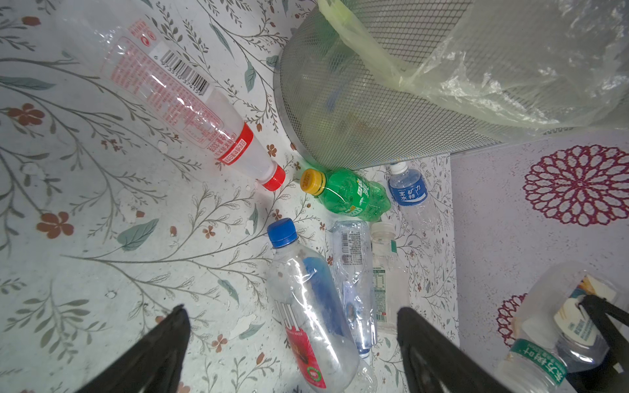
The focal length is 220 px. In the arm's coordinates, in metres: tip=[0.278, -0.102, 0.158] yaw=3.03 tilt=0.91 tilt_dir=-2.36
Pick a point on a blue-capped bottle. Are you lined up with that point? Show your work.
Blue-capped bottle: pixel (306, 299)
Spot straight below the gripper: (199, 276)
Offset right in the picture ≈ 0.087 m
Offset up in the picture ≈ -0.022 m
Picture right, in the arm's axes = (cos(yaw), sin(yaw)) = (cos(3.03), sin(3.03)) = (-0.994, 0.111)
Picture up, in the arm's axes = (-sin(yaw), cos(yaw)) = (-0.111, -0.994)
Move = offset right · picture right + offset up · picture up = 0.087 · (-0.994, 0.111) + (-0.022) · (-0.111, -0.994) = (-0.084, 0.032) m
New position = tip + move = (0.278, -0.102) + (-0.084, 0.032) = (0.194, -0.070) m
Distance to move = √((-0.084)² + 0.032²) = 0.090 m
Lined up (within 0.02 m)? 0.090 ≥ 0.02, so no
